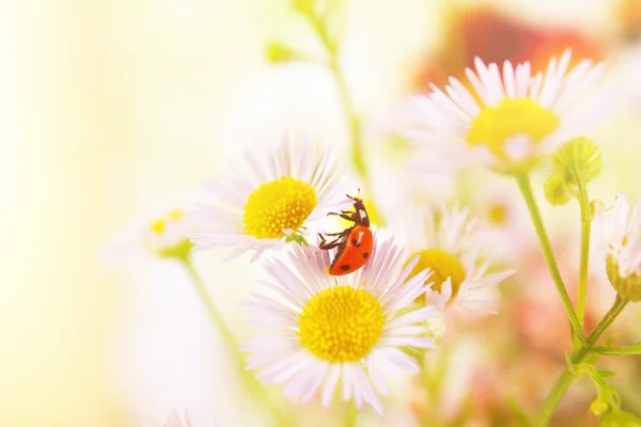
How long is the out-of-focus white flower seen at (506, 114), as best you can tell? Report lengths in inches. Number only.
0.7
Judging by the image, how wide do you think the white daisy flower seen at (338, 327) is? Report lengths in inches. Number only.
0.7
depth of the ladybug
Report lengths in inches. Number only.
3.4
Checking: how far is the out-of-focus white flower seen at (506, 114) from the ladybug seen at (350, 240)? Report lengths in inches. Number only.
0.7
